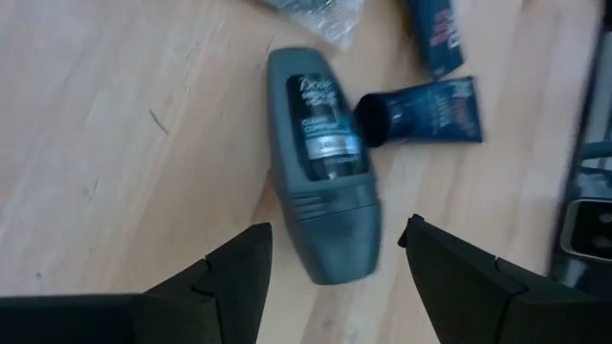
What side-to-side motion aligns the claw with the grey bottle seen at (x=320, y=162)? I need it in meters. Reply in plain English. About 0.005 m to the left, I think.
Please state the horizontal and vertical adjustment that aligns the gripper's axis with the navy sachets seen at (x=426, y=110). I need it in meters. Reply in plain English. You'd move 0.054 m to the right and 0.031 m up.
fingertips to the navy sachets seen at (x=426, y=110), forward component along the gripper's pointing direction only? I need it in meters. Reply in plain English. It's 0.075 m.
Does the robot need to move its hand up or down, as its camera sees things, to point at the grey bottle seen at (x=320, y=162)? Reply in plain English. Up, in the image.
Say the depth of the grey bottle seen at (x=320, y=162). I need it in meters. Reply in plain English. 0.121 m, roughly.
